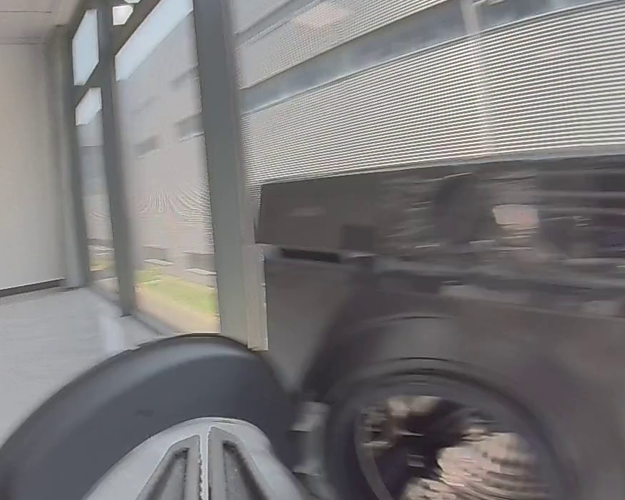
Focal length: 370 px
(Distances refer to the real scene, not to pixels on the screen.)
Between the point at x=459, y=369 and the point at x=468, y=16, how far is it?
Answer:
0.82 meters.
Report the depth value at the point at x=459, y=369.
Answer:
0.37 meters.
What's the z-distance of the point at x=124, y=65 from the camera?
Answer:
2.22 meters.
The point at x=281, y=18 and the point at x=37, y=119: which is further from the camera?
Answer:
The point at x=37, y=119.
how far away is the point at x=124, y=65 from the point at x=154, y=103
Answer:
0.65 meters.
Estimate the distance from the camera to the point at x=30, y=371.
Answer:
1.67 meters.
the depth at the point at x=468, y=16?
Answer:
0.79 meters.
